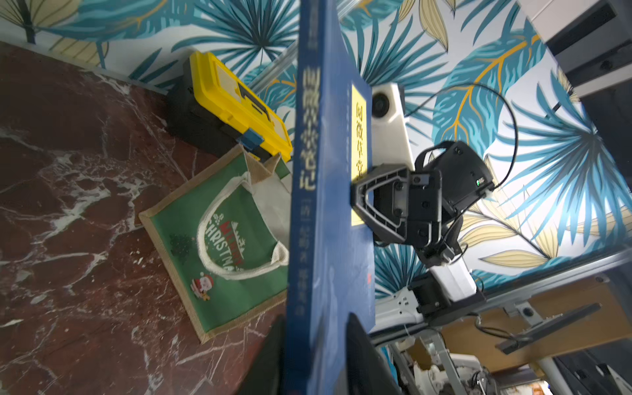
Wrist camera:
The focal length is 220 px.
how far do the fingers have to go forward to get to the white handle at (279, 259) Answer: approx. 8.1in
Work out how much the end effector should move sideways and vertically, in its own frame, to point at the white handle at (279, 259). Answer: left 2.2in; down 5.9in
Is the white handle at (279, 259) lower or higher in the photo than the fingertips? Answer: higher
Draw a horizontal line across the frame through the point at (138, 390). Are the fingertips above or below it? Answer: above
